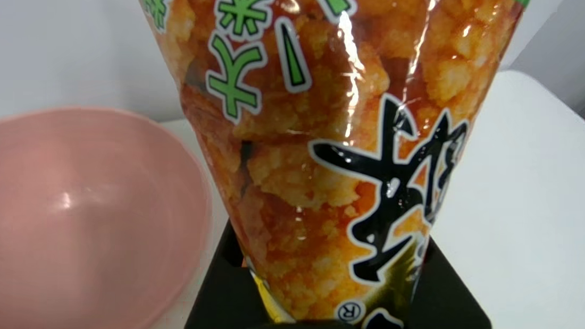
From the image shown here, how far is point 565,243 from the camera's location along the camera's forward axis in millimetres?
309

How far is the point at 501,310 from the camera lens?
0.255 m

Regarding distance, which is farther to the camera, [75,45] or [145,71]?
[145,71]

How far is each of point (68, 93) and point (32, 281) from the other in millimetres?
157

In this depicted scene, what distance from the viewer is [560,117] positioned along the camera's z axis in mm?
449

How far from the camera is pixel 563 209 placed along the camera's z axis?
33.8 centimetres

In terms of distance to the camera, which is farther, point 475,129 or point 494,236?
point 475,129

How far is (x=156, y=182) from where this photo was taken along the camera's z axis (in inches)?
9.42

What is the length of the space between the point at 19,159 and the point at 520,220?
0.407 meters

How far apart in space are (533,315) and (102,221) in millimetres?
328

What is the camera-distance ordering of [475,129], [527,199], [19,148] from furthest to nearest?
[475,129], [527,199], [19,148]

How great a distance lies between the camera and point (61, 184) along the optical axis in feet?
0.792

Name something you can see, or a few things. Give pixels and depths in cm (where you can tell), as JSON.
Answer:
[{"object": "cookie", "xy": [327, 153]}, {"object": "bowl", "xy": [51, 218], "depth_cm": 23.4}]

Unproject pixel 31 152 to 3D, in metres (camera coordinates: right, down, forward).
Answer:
(-0.173, -0.008, 0.225)

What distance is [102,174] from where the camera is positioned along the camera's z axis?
250mm

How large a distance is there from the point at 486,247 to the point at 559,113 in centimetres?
28.4

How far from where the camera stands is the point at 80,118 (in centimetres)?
23.5

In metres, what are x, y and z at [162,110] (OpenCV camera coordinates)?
(-0.128, -0.053, 0.337)
